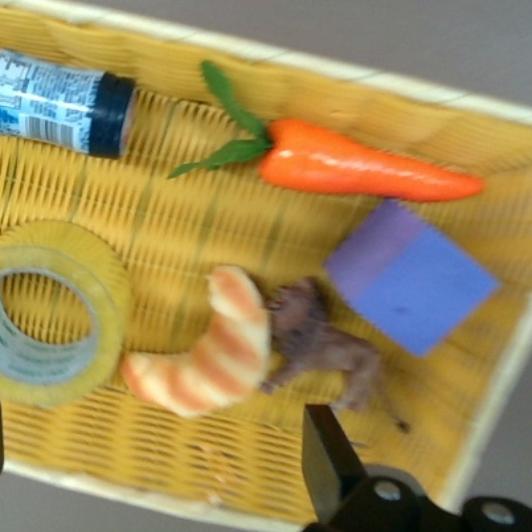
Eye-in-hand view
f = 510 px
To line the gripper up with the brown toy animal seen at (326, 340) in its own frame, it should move 0.101 meters to the right and 0.033 meters down.
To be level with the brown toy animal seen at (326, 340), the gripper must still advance 0.170 meters.
